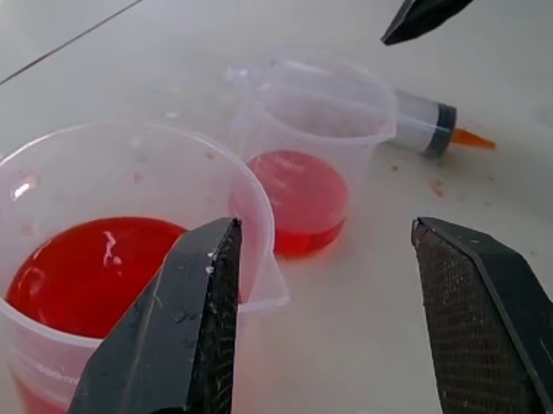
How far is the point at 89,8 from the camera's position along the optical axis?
45.2 cm

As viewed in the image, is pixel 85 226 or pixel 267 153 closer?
pixel 85 226

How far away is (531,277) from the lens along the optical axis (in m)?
0.076

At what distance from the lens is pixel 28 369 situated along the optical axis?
18.0 cm

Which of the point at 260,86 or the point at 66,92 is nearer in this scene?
the point at 260,86

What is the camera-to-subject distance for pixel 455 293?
0.084m

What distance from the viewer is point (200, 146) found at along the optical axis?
8.53 inches

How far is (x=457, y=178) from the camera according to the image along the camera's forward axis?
39.0 centimetres

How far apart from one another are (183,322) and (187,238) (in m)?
0.022

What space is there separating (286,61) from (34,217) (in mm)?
160

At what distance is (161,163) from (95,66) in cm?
21.1

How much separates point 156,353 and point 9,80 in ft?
1.201

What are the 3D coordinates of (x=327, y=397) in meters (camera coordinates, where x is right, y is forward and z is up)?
(0.023, 0.263, -0.086)

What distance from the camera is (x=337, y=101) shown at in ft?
1.010

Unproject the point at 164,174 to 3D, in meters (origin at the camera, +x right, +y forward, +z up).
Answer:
(-0.045, 0.229, 0.013)

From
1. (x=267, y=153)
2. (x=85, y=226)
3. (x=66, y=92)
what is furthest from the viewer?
(x=66, y=92)

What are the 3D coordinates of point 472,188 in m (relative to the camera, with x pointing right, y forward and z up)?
(0.130, 0.385, 0.012)

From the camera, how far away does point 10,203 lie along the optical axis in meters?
0.201

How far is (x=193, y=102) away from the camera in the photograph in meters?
0.392

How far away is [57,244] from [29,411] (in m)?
0.065

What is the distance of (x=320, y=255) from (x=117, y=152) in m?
0.141

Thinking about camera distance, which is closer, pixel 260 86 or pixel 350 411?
pixel 350 411

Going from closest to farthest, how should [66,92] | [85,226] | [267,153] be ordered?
1. [85,226]
2. [267,153]
3. [66,92]
